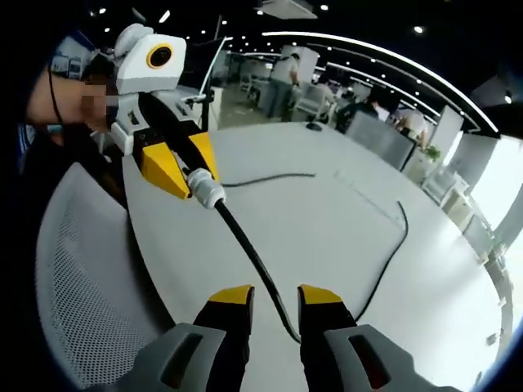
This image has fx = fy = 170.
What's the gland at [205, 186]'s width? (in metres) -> Approximately 0.02 m.
